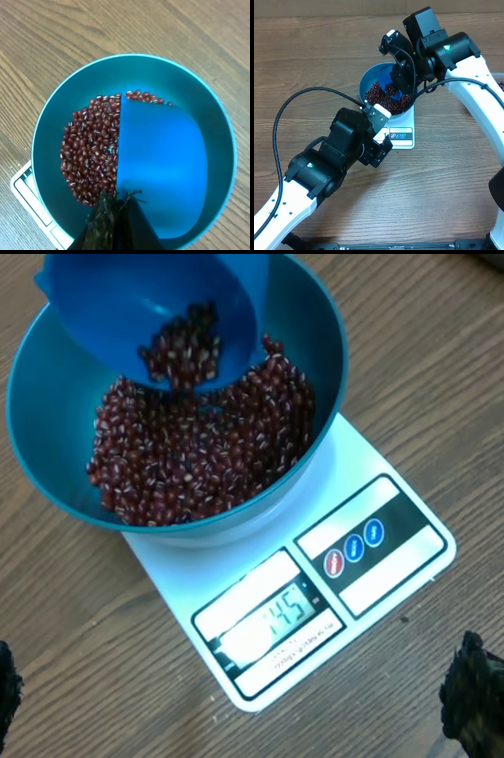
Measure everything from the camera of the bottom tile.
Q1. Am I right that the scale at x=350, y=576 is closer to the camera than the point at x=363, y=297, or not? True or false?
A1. true

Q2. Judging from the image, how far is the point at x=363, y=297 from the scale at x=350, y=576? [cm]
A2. about 21.5 centimeters

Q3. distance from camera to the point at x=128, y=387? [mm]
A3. about 276 millimeters

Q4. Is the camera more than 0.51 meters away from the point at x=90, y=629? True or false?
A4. false

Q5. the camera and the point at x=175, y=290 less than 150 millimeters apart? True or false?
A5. false

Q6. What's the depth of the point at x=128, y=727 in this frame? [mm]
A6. about 258 millimeters

